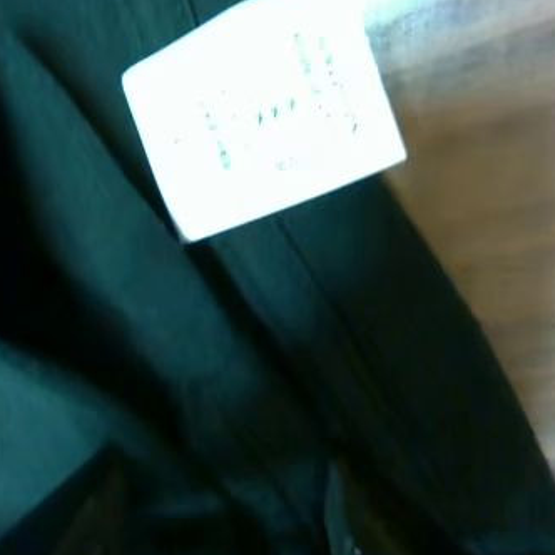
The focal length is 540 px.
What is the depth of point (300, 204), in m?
0.084
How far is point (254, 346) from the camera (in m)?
0.091
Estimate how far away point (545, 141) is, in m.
0.076
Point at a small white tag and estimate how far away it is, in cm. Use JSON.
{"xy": [258, 101], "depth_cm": 8.1}
